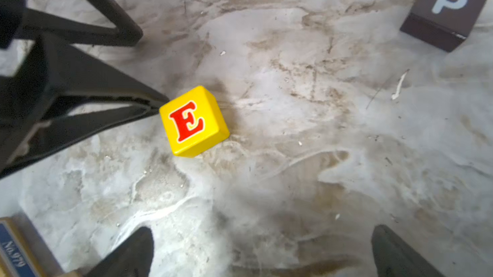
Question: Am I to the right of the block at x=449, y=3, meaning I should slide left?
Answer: no

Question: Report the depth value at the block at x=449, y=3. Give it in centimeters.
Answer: Somewhere near 12.0 cm.

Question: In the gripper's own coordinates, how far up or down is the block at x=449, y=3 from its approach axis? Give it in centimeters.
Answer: The gripper should go 8.2 cm up.

